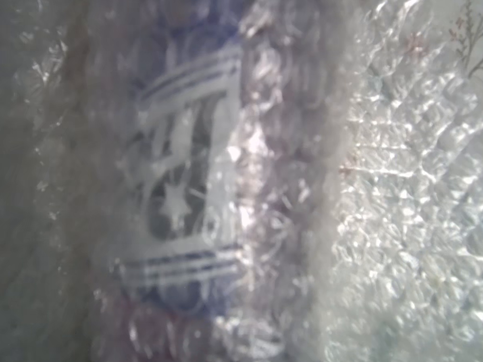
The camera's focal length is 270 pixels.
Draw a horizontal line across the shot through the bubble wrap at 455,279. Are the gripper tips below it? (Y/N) Y
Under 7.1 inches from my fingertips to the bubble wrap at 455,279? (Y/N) Y
